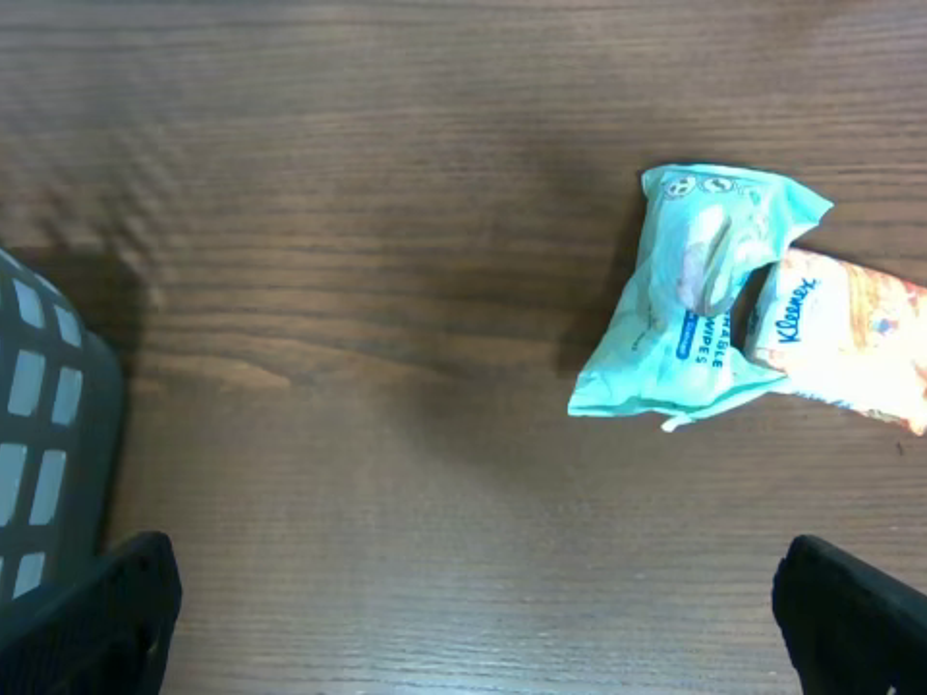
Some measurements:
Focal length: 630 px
Q: Which way should I jog the tool to line it up with the teal packet located at (667,367), left or right? Answer in a sentence.
A: Measured against the claw, the teal packet located at (667,367) lies right.
Q: How far ahead along the tool axis is the teal packet located at (667,367) from the TCP? Answer in a sentence.
A: The forward distance from the fingertips along the gripper's pointing direction to the teal packet located at (667,367) is 130mm.
